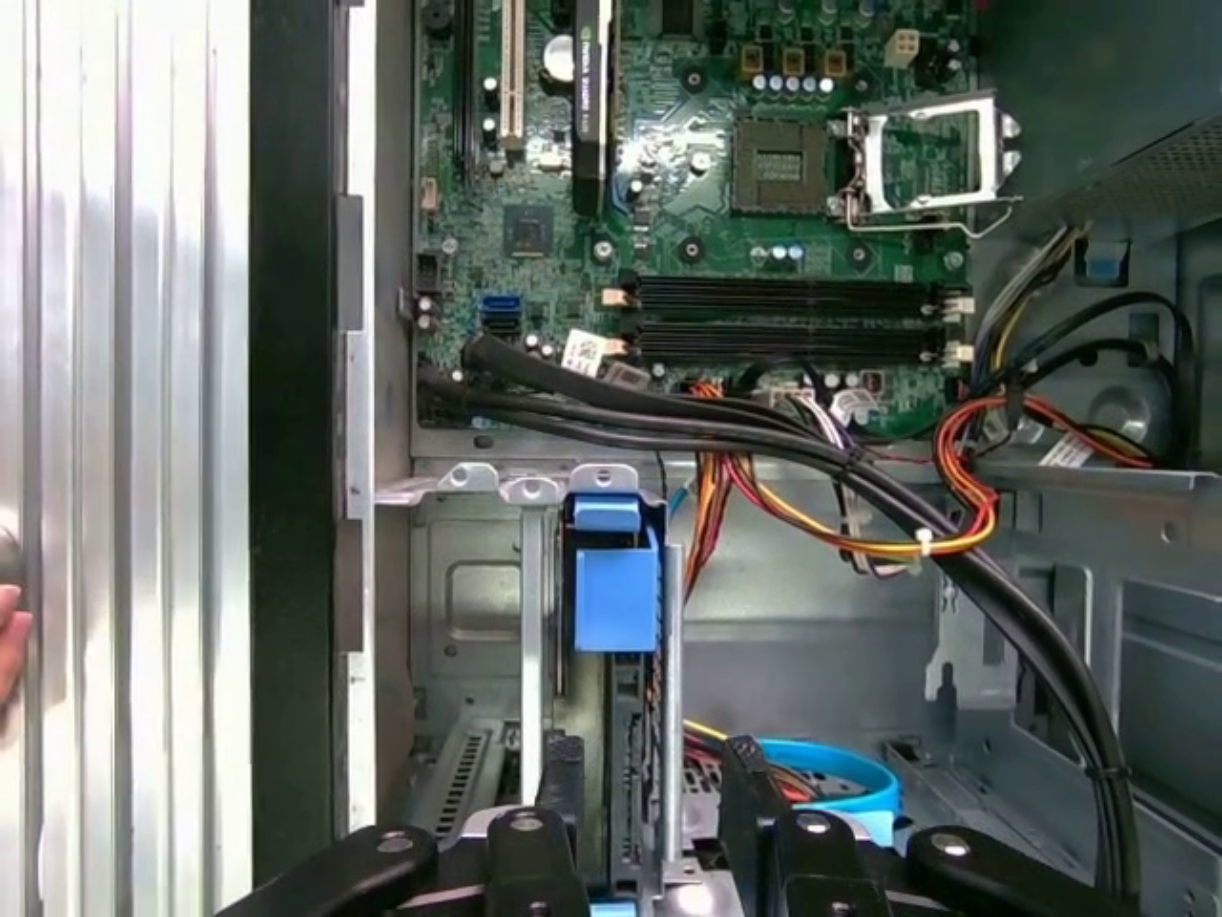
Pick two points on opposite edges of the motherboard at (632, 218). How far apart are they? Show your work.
Actual span ~ 23.3 cm
Endpoints: (417, 218), (946, 218)
Span in the image = 946 - 417 = 529 px
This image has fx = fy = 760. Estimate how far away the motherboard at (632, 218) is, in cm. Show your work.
Distance from the camera = focal length * actual span / span in the image = 760 * 23.3 / 529 = 33.5 cm
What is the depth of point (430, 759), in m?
0.33
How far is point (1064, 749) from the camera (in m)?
0.34
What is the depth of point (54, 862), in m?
0.35
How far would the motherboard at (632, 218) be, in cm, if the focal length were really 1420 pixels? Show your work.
Distance from the camera = focal length * actual span / span in the image = 1420 * 23.3 / 529 = 62.5 cm
